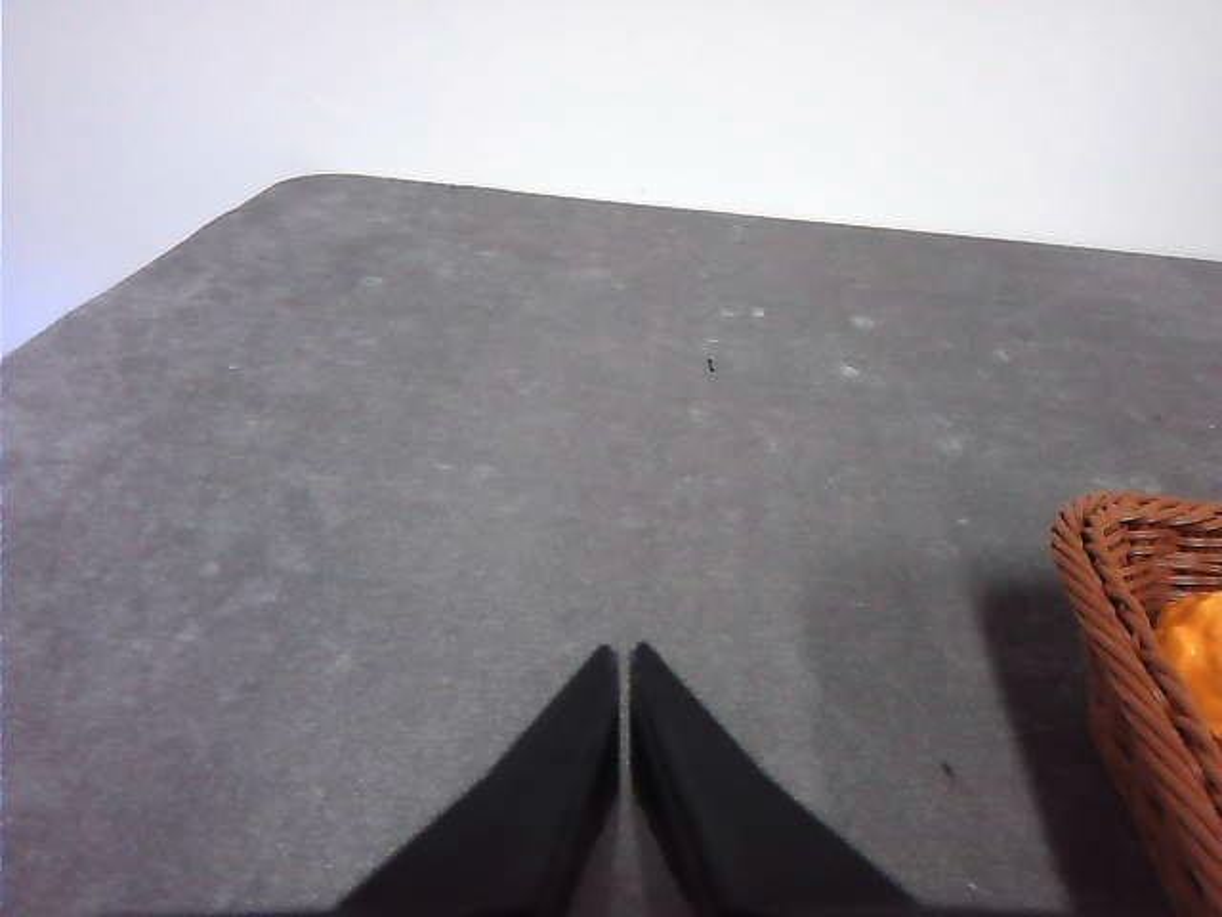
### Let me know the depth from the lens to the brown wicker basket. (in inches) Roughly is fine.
around 11 inches

